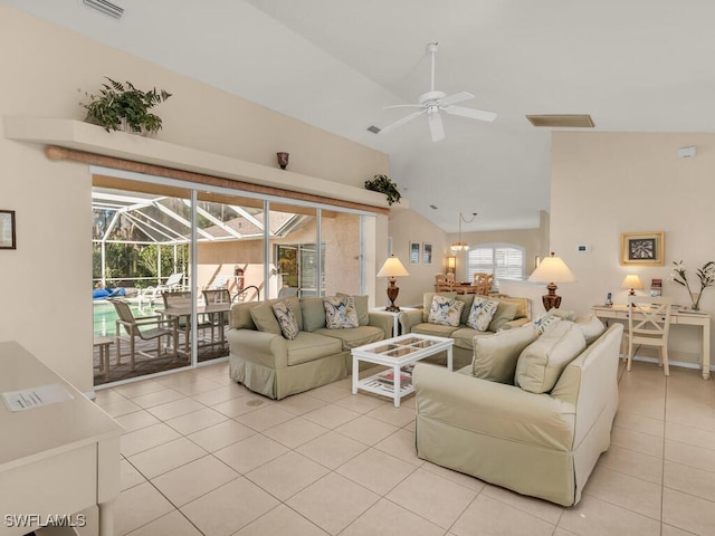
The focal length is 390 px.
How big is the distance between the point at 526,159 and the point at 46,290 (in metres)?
7.50

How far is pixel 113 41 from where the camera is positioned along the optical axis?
396cm

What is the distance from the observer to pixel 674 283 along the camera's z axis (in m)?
5.25

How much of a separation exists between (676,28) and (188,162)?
15.2ft

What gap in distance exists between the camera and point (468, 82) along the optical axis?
4746 millimetres

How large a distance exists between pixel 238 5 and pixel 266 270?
335 cm

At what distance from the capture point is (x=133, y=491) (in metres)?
2.32

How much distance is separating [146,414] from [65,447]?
9.43 ft

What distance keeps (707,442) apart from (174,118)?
593 cm

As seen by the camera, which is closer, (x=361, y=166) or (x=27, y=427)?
(x=27, y=427)

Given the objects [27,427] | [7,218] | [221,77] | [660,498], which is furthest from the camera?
[221,77]

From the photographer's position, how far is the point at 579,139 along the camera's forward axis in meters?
5.87

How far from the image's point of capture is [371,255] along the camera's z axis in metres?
7.66

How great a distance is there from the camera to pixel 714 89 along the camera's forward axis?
3.81m

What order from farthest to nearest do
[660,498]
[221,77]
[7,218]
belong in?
[221,77], [7,218], [660,498]

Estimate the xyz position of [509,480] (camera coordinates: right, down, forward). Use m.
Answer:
(0.90, 1.25, 2.29)

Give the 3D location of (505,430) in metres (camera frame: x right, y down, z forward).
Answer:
(0.87, 0.95, 2.28)

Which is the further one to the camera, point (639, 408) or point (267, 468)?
point (639, 408)

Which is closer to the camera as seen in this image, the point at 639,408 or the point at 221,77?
the point at 639,408

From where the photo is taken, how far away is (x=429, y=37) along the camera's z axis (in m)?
3.85

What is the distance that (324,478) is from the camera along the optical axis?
2.46m

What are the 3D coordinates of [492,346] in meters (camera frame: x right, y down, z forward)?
(0.87, 0.51, 2.51)

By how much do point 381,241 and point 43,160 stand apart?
5.39 meters
